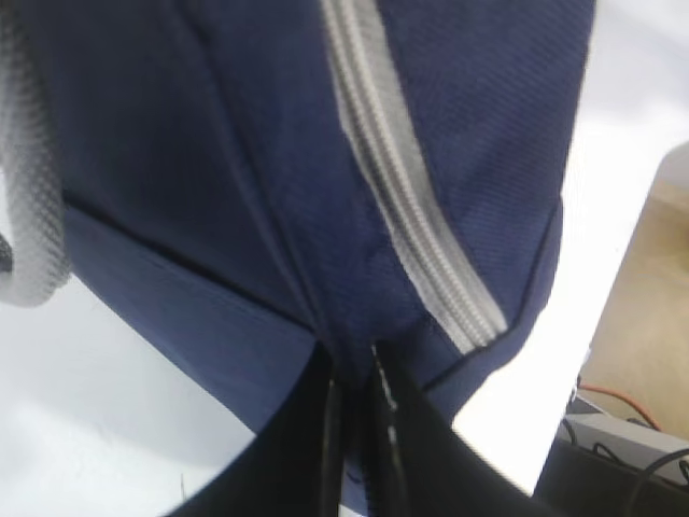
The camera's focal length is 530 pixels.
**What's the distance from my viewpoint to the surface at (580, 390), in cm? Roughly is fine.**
117

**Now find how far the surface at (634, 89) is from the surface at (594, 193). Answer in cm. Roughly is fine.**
10

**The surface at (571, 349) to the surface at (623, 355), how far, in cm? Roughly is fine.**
104

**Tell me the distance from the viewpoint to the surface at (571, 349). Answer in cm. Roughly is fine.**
32

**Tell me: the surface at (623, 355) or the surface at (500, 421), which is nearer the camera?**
surface at (500, 421)

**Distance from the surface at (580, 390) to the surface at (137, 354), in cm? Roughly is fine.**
112

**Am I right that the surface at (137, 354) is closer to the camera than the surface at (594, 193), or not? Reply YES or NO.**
YES.

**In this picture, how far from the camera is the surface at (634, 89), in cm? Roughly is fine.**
39

